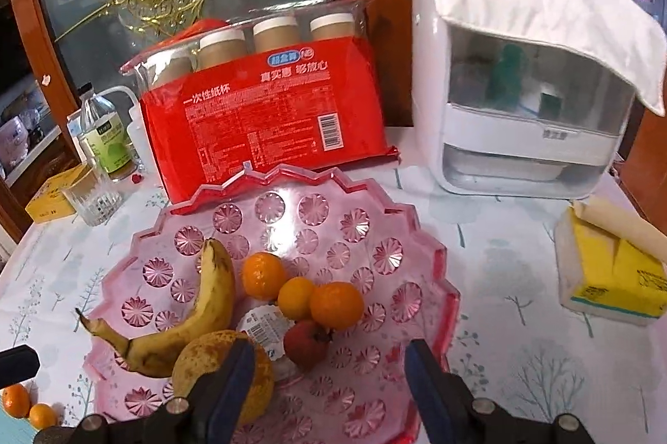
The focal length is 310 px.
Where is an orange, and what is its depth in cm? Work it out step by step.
Location: (338, 304)
Edge pixels: (310, 305), (364, 305)
Size in the image = 364 - 310 = 54 px
True size ≈ 3.8 cm
Distance = focal length * true size / size in the image = 310 * 3.8 / 54 = 21.8 cm
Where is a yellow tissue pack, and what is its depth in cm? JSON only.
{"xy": [592, 288], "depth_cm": 19.4}
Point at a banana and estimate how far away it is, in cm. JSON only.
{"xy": [151, 354], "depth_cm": 18.7}
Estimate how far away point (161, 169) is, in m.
0.327
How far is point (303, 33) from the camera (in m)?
0.282
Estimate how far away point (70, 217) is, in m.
0.424
